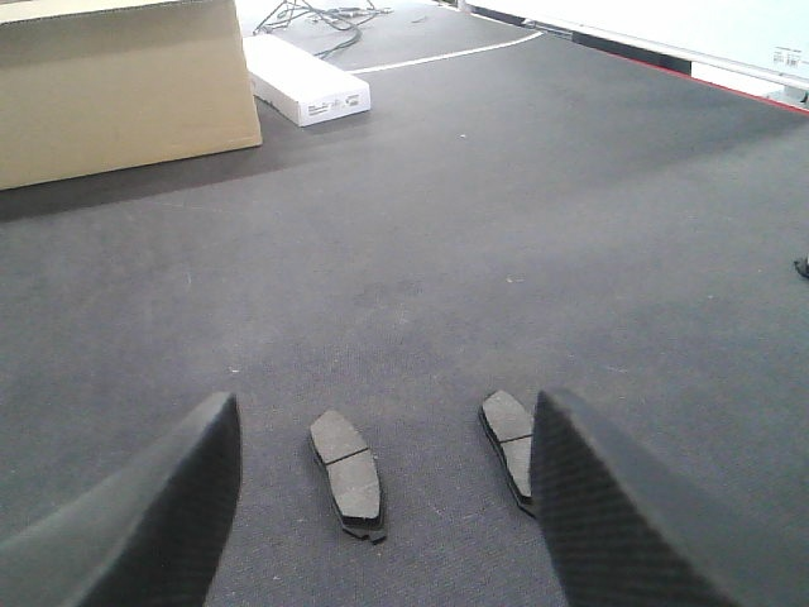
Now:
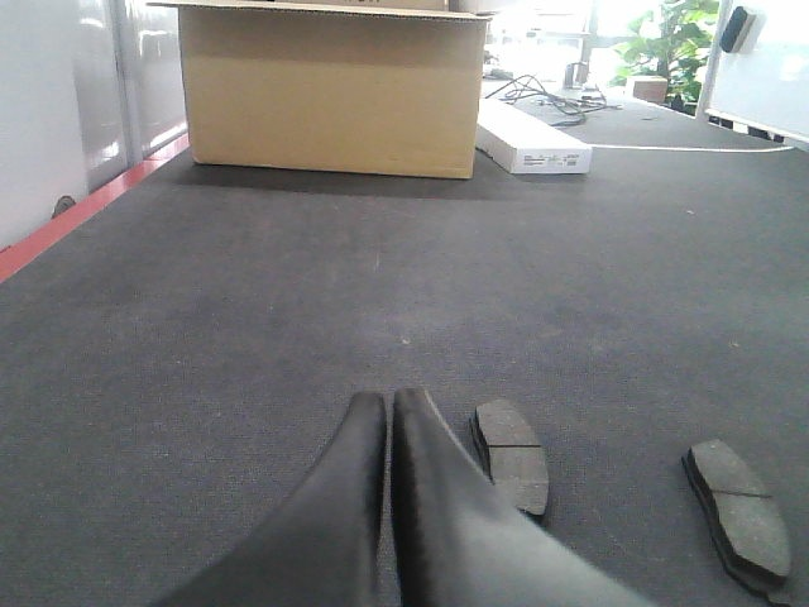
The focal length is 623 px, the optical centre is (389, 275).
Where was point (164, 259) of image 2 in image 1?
out of view
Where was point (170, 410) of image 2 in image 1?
[21, 528]
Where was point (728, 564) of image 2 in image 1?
[519, 502]
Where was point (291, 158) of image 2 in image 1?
[64, 168]
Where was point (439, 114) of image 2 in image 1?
[209, 88]
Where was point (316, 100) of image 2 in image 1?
[71, 102]
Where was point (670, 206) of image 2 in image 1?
[447, 133]
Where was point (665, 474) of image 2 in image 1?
[468, 433]
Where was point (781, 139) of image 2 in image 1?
[531, 25]
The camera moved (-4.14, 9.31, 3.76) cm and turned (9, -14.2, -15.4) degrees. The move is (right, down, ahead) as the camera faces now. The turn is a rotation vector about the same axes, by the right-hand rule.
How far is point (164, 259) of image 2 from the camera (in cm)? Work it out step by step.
In image 1: out of view, so can't triangulate
Depth by eye ≈ 65.4 cm
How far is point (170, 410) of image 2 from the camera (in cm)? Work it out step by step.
In image 1: (21, 528)
Lens distortion: small
Corrected for the turn = (21, 528) rotated by (-9, 14.2, 15.4) degrees = (128, 526)
Shift in y = 526 − 410 = 116 px
Pixels from centre = 526 − 275 = 251 px
Depth = (focal length × move down − pixels from centre × move ahead) ÷ shift = (623 × 9.31 − 251 × 3.76) ÷ 116 = (5800.13 − 943.76) ÷ 116 = 4856.37 ÷ 116 = 41.9 cm
